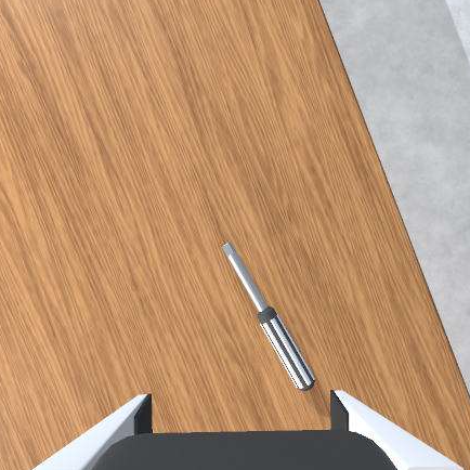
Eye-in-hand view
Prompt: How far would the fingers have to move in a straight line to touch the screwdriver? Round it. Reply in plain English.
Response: That's about 0.23m.

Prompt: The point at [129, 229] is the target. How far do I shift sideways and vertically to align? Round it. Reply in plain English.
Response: You'd go 0.10m to the left and 0.07m up.

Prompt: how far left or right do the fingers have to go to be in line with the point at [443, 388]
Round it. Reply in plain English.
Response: Close to 0.18m to the right.

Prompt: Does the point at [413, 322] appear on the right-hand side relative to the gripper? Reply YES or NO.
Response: YES.

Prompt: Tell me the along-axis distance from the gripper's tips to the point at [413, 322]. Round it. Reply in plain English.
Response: Still 0.24m.

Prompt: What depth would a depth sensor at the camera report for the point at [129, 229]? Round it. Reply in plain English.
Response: About 0.41m.

